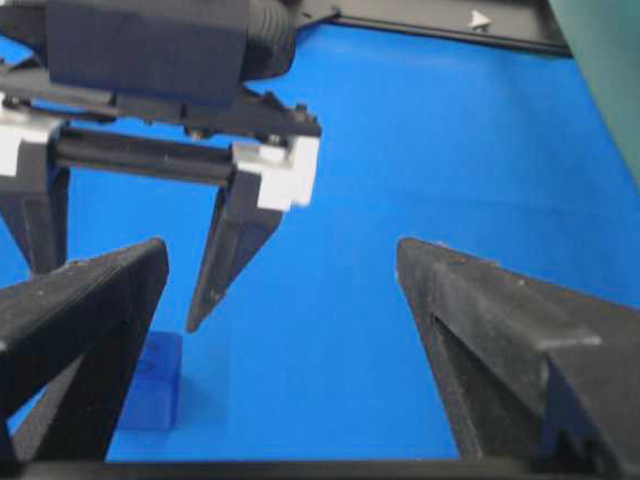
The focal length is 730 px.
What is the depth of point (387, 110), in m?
0.66
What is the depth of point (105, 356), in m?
0.13
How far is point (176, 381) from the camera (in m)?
0.41
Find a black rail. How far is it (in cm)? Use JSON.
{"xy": [432, 2], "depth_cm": 79.6}
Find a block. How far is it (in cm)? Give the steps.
Location: (155, 385)
Edges: (146, 430), (163, 332)
Size in the image = √((163 - 146)² + (430 - 332)²) = 99 px
Real size ≈ 5.3 cm
Distance from the camera = focal length × real size / size in the image = 730 × 5.3 / 99 = 39.1 cm
